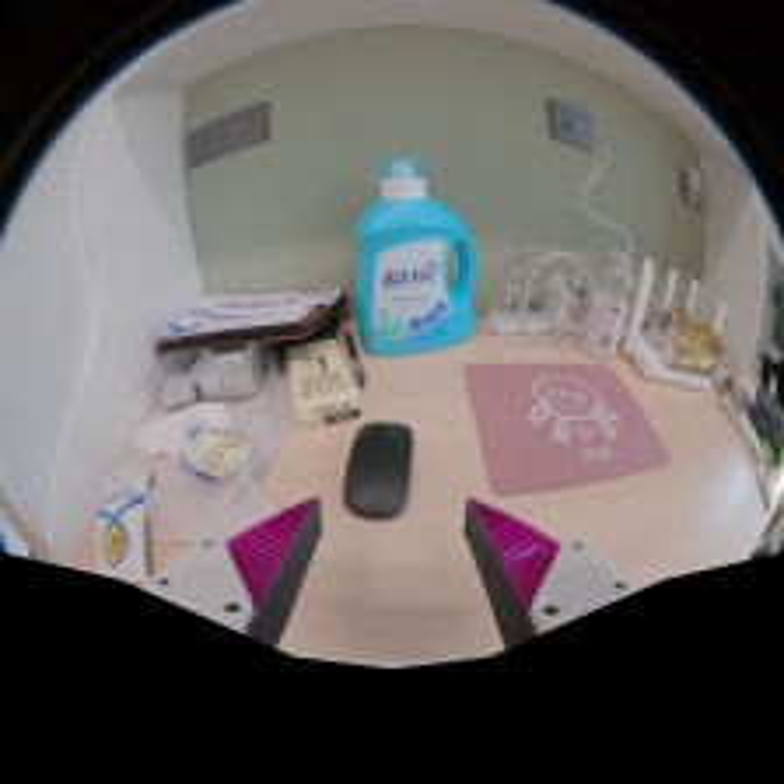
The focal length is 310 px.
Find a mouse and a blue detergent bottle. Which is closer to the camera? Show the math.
Mouse: pixel (379, 463), depth ≈ 26.6 cm
Blue detergent bottle: pixel (407, 302), depth ≈ 39.4 cm
Comparison: 26.6 < 39.4
Closer to the camera: mouse
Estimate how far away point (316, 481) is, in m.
0.281
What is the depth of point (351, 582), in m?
0.201
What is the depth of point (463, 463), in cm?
29.1
